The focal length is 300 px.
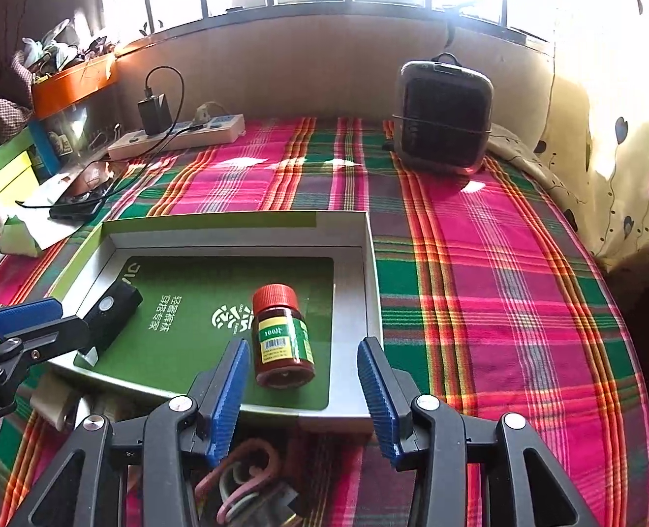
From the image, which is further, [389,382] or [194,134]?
[194,134]

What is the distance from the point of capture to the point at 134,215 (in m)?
0.289

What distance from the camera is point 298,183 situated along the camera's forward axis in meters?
0.326

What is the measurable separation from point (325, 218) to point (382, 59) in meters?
0.399

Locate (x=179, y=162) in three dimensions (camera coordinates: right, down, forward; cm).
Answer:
(-20.7, -14.8, 38.6)

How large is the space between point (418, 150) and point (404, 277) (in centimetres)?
19.2

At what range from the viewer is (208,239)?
0.791ft

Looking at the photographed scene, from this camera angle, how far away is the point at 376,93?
47.8 cm

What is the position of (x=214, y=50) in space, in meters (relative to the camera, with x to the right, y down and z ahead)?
(-0.204, -0.421, 0.456)

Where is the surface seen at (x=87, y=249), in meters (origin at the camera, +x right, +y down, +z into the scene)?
(-0.210, -0.013, 0.210)

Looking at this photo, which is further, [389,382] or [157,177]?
[157,177]

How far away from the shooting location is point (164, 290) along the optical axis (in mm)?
214

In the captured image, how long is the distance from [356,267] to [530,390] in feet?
0.518

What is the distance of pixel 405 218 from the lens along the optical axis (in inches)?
10.99

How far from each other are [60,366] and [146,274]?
11.6 cm

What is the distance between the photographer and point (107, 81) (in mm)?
447

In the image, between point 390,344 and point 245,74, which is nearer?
point 390,344

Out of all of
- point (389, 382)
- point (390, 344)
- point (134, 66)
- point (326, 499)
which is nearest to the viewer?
point (389, 382)

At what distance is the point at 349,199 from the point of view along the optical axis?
0.302 meters

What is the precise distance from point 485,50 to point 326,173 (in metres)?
0.397

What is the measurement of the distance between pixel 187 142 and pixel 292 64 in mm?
240

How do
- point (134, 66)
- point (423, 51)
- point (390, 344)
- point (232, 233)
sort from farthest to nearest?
point (134, 66) > point (423, 51) > point (232, 233) > point (390, 344)

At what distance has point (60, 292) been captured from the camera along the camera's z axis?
6.89 inches
